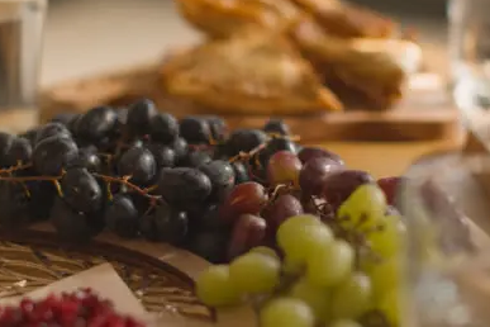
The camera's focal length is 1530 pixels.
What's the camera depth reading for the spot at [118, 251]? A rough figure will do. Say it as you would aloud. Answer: Sixty-five centimetres.
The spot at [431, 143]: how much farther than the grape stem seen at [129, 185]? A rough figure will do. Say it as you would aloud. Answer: Twenty-two centimetres.
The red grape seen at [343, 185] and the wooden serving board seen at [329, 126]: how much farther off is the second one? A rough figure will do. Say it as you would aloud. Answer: Twenty-five centimetres.
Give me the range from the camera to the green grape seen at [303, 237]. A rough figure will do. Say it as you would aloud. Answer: Fifty-seven centimetres.
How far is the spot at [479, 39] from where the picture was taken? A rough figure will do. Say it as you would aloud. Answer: Eighty-eight centimetres.
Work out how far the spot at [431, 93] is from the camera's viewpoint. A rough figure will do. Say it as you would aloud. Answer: Ninety-three centimetres.
